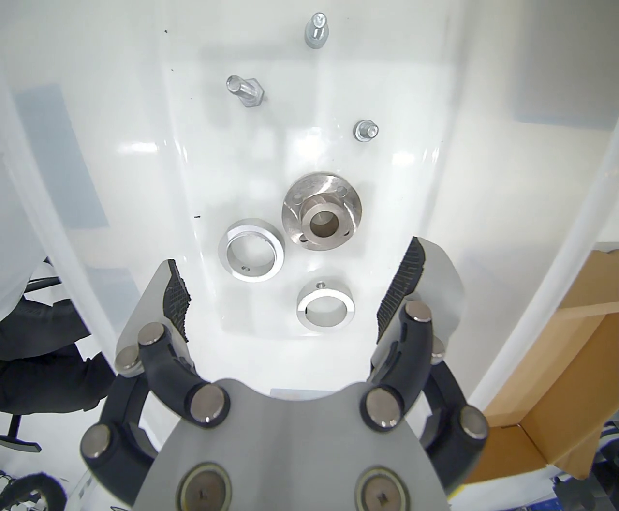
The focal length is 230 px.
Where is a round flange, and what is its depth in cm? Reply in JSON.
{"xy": [321, 210], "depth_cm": 14.8}
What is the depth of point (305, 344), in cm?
24.0
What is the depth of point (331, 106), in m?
0.137
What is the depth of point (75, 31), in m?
0.120
